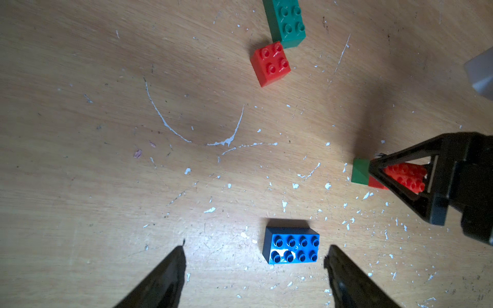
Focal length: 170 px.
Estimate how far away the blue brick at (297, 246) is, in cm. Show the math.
Physical span ≈ 6.6 cm
Edge pixels: (263, 245), (318, 247)
Apparent span = √((318 − 263)² + (247 − 245)²) = 55 px
Distance = focal length × physical span / apparent span = 170 × 6.6 / 55 = 20.4 cm
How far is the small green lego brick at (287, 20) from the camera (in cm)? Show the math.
Physical span ≈ 3.7 cm
Edge pixels: (269, 25), (301, 17)
Apparent span = √((301 − 269)² + (25 − 17)²) = 33 px
Distance = focal length × physical span / apparent span = 170 × 3.7 / 33 = 19.1 cm
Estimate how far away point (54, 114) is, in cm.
14.4
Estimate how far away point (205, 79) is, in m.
0.182
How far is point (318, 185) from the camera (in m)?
0.231
